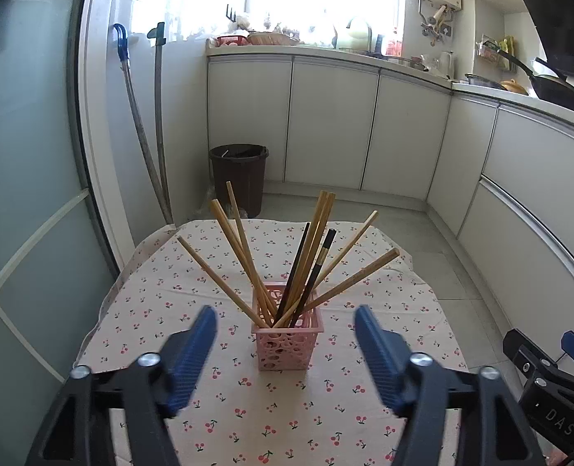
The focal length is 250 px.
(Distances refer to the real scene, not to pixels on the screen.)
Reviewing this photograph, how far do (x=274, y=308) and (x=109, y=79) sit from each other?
0.61 metres

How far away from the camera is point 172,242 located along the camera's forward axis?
53.6 centimetres

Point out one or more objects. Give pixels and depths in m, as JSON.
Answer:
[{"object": "brown bin", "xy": [239, 175], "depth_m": 0.999}, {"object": "pink perforated holder", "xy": [287, 339], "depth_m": 0.264}, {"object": "cherry-print tablecloth", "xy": [287, 431], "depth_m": 0.233}]

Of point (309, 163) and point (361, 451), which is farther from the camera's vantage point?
point (309, 163)

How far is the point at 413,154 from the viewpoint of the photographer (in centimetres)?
115.7

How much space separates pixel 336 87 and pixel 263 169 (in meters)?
0.52

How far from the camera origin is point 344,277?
0.46 meters

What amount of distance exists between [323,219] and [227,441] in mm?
286

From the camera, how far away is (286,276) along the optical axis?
456 mm

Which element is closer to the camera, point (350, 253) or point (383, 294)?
point (383, 294)

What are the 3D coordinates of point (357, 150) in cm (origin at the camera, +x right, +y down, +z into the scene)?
(35.0, -41.0, 118.3)

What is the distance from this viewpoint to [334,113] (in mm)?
1091

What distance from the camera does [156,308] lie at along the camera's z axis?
0.37 meters

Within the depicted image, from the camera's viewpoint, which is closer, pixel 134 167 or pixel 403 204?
pixel 134 167

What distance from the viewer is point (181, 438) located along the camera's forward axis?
20.6cm

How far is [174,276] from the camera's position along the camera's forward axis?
17.42 inches

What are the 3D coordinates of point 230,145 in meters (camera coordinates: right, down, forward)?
(-0.266, -0.416, 1.127)

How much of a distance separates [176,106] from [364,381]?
3.286ft
